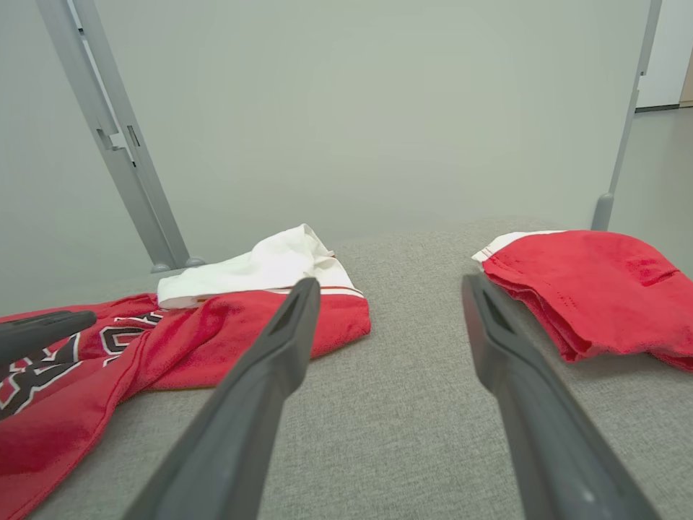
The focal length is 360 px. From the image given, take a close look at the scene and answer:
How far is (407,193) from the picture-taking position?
28.80 inches

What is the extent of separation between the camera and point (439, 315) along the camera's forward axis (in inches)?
11.59

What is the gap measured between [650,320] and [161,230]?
0.759m

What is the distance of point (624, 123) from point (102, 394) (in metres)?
0.957

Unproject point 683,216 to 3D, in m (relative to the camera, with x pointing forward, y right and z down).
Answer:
(1.506, 1.565, -0.204)

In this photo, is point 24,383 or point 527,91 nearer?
point 24,383

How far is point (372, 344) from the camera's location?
0.276 meters

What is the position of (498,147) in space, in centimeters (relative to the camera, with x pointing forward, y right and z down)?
(70.4, 30.9, -22.8)

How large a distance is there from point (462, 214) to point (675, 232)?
4.394 ft

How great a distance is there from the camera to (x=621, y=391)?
0.703 feet

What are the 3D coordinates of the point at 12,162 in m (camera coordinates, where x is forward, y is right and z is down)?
(0.640, -0.572, -0.167)

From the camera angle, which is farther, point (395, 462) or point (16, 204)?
point (16, 204)

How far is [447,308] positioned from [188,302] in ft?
0.685

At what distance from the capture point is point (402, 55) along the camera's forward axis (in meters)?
0.612

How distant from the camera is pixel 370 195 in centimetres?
72.7

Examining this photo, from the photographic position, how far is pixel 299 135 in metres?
0.661

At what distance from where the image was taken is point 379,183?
0.717 m

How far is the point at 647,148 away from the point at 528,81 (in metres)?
2.332

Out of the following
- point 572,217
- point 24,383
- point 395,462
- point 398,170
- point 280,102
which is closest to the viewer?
point 395,462

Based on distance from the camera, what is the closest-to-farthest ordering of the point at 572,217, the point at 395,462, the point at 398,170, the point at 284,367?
the point at 284,367 < the point at 395,462 < the point at 398,170 < the point at 572,217

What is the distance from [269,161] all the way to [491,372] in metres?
0.656

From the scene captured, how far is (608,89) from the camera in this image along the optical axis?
2.197 ft

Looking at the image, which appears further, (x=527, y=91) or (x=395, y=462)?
(x=527, y=91)
